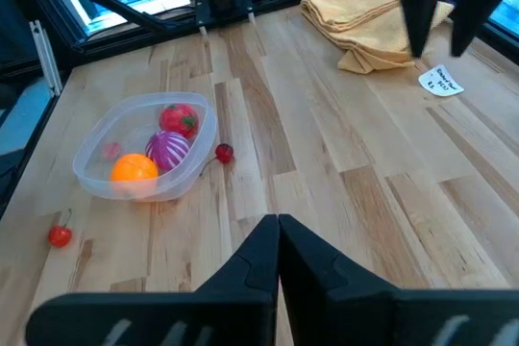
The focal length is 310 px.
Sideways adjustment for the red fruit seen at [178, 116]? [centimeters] Roughly 10.8 cm left for the red fruit seen at [178, 116].
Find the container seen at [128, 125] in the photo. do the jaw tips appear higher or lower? In the photo, the jaw tips appear lower than the container seen at [128, 125].
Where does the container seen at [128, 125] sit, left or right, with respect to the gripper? Left, that's it.
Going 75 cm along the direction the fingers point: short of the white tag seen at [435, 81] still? Nope.
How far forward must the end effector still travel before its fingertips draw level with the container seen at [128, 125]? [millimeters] Approximately 367 mm.
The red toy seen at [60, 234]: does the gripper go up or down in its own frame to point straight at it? In gripper coordinates, the vertical direction toward the red toy seen at [60, 234] is down.
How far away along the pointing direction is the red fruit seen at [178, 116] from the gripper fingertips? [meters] Around 0.323 m forward.
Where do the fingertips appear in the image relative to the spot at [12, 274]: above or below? In the image, the fingertips are above the spot at [12, 274].
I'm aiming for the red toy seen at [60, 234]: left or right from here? Hmm, left.
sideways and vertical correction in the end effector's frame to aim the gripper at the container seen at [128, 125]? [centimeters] The alignment correction needed for the container seen at [128, 125] in the gripper's frame is 19.4 cm left and 4.0 cm down.
